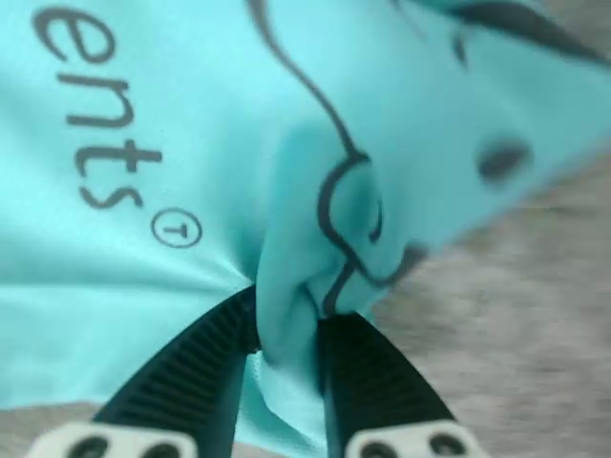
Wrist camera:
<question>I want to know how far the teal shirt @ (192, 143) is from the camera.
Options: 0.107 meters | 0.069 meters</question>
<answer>0.107 meters</answer>
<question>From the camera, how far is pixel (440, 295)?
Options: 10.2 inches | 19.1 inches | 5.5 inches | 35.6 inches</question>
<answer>5.5 inches</answer>
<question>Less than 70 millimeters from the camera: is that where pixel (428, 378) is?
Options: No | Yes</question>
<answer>No</answer>
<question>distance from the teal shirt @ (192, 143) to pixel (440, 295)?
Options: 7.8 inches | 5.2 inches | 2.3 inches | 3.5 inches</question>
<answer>3.5 inches</answer>
